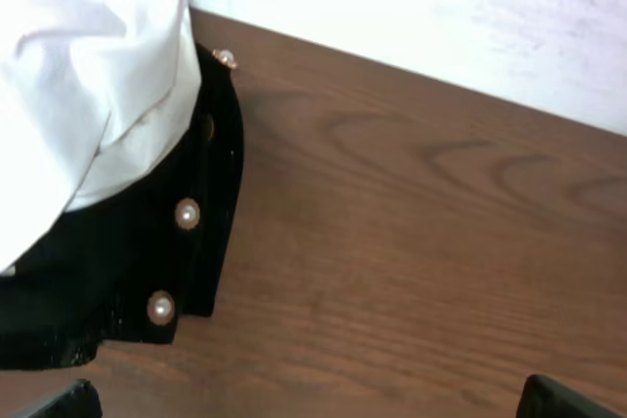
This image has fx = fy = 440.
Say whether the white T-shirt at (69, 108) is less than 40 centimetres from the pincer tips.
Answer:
yes
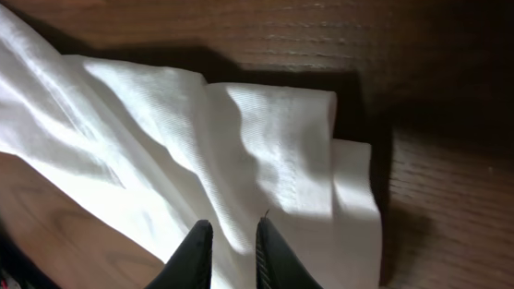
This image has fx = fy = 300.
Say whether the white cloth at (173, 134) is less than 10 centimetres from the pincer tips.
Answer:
yes
